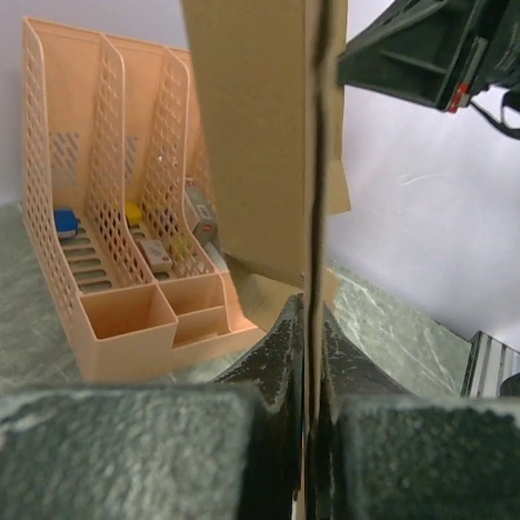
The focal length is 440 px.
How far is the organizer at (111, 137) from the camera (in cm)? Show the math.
Physical size ≈ 41.9 cm
Edge pixels: (78, 29), (168, 371)
Apparent size = √((168 − 78)² + (371 − 29)²) = 354 px
Depth = focal length × physical size / apparent size = 440 × 41.9 / 354 = 52.1 cm
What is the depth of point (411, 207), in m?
0.776
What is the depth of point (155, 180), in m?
0.659
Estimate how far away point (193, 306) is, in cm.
55.2
